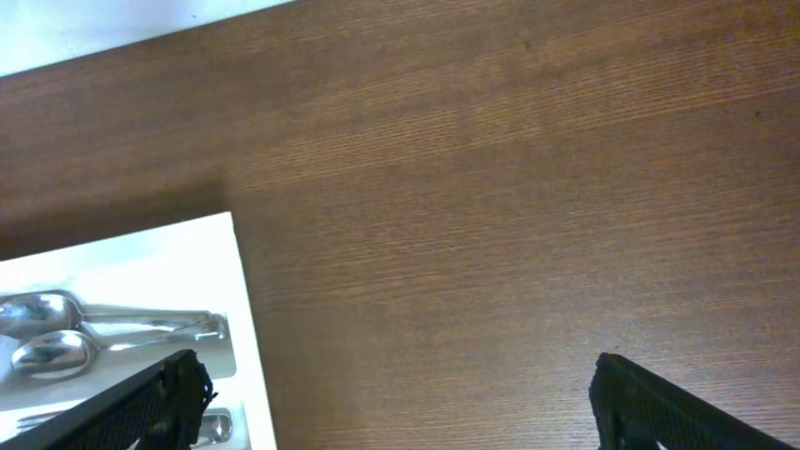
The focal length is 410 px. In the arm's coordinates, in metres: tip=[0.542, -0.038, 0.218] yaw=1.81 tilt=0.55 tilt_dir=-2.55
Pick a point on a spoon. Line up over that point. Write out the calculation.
Spoon: pixel (38, 313)
Where the gripper would land: (456, 293)
Gap right in the image ≈ -0.341 m
Gap up in the image ≈ -0.022 m
Image right, in the arm's axes = (cos(yaw), sin(yaw)) = (cos(1.81), sin(1.81)) = (-0.237, 0.972)
Image up, in the arm's axes = (-sin(yaw), cos(yaw)) = (-0.972, -0.237)
Move = gap right × image right + gap up × image up = -0.341 × (-0.237, 0.972) + (-0.022) × (-0.972, -0.237) = (0.102, -0.326) m
Goal = tip + move = (0.542, -0.038) + (0.102, -0.326) = (0.644, -0.364) m
Distance to move = √(0.102² + (-0.326)²) = 0.342 m
Lined up before moving (within 0.02 m)? 0.342 ≥ 0.02, so no
